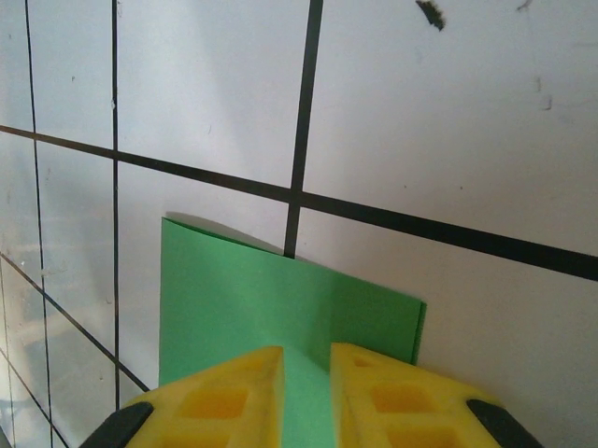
Question: The green paper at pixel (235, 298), relative to the gripper: left side or right side?
(a) right (b) left
Answer: b

Question: What advance is still needed to bring the fingertips level with the green paper?
(a) 0.026 m (b) 0.014 m (c) 0.047 m
Answer: a

